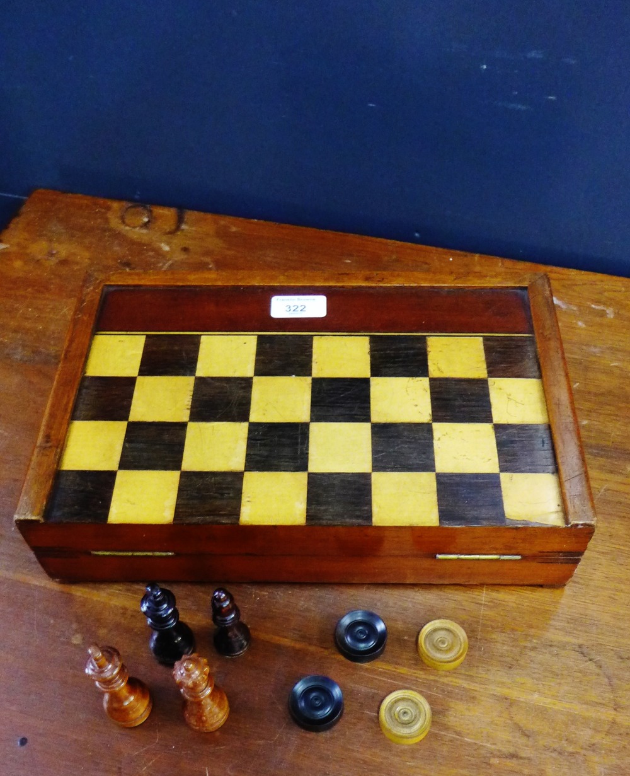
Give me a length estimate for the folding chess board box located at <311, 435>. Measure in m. Approximately 0.350 metres
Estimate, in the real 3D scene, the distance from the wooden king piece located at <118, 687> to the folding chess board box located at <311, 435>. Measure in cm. Approximately 20.2 centimetres
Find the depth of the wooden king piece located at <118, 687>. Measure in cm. Approximately 68.8 centimetres
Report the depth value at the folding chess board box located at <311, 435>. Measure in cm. Approximately 77.8 centimetres
